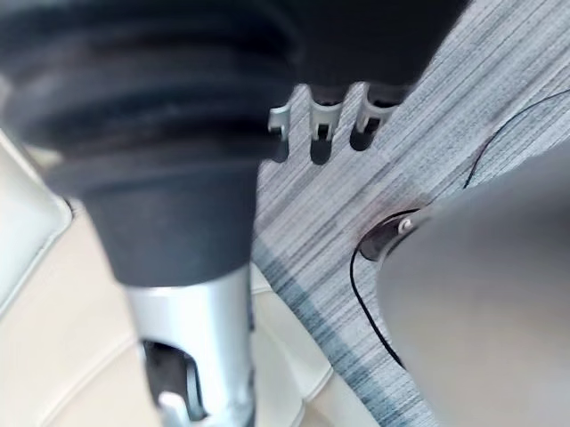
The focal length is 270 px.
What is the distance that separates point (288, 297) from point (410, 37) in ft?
2.02

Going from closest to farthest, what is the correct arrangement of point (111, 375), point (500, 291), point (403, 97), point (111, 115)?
point (111, 115)
point (403, 97)
point (500, 291)
point (111, 375)

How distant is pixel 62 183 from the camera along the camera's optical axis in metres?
0.04

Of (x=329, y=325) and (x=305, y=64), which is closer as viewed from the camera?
(x=305, y=64)

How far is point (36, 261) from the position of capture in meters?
0.36

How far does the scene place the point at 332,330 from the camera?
589mm

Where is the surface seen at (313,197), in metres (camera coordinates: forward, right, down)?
(0.633, 0.084, -0.062)

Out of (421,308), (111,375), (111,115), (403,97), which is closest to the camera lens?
(111,115)

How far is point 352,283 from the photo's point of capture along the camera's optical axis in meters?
0.58

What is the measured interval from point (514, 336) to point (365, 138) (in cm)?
12.0

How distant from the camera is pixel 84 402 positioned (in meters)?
0.31

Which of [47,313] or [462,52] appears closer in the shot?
[47,313]

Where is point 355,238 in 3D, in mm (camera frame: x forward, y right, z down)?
(589, 172, 33)

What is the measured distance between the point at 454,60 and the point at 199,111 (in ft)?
2.33

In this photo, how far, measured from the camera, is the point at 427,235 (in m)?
0.20

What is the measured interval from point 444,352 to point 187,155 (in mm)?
174

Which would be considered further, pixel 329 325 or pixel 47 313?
pixel 329 325

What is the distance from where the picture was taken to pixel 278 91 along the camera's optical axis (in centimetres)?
4.8

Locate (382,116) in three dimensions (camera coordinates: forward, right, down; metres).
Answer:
(0.127, 0.050, -0.052)

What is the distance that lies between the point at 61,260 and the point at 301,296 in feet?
1.49

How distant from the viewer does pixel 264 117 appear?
0.05 metres

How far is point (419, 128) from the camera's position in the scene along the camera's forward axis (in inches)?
22.12

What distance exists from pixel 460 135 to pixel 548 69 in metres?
0.19
